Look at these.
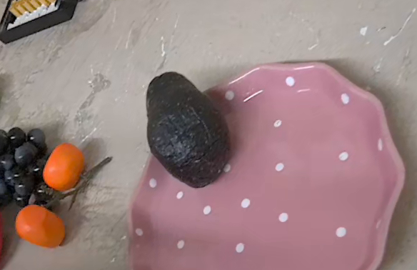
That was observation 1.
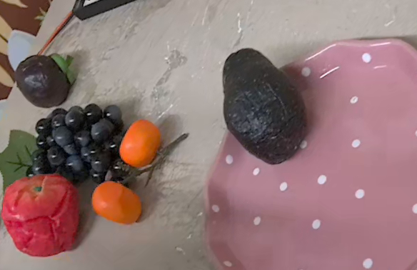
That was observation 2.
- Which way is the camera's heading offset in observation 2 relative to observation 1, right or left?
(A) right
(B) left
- (B) left
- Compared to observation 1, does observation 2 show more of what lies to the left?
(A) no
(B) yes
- (B) yes
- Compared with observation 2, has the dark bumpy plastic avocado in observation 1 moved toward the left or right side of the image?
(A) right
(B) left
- (B) left
